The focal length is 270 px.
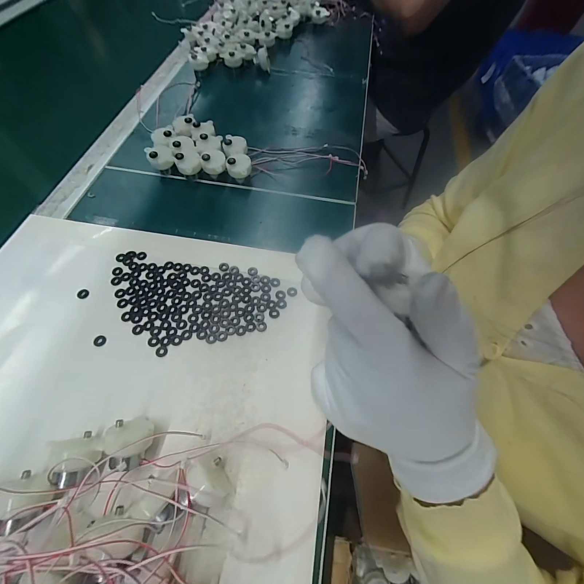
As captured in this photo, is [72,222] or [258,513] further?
[72,222]

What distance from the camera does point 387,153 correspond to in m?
1.341

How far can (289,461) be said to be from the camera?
0.218 metres

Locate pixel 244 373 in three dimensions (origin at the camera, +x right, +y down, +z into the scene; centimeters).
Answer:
(-4.4, 7.5, 25.2)

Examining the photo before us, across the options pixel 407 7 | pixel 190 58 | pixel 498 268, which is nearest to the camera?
pixel 498 268

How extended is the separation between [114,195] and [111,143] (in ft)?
0.356

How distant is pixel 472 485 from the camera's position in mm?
159

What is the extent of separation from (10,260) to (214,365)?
0.850 feet

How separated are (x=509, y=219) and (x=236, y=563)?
314 mm

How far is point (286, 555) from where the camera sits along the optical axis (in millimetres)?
192

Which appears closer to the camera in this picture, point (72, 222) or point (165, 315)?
point (165, 315)

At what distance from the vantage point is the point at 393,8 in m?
0.655

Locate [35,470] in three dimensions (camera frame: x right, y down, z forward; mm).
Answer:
(-192, 134, 203)

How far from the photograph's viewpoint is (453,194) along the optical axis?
30.9 centimetres

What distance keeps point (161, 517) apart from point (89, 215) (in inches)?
12.96

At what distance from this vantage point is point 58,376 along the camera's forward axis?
241 mm

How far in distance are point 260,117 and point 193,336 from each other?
38.8 centimetres

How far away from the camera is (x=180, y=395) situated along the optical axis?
23.9 centimetres

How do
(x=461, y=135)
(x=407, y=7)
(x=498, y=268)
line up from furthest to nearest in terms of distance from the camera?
(x=461, y=135), (x=407, y=7), (x=498, y=268)

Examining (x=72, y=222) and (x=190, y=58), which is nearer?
(x=72, y=222)

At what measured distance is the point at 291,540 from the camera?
195 mm

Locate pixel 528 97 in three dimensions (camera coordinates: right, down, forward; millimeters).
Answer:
(1186, -976, 1359)

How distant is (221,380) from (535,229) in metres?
0.266
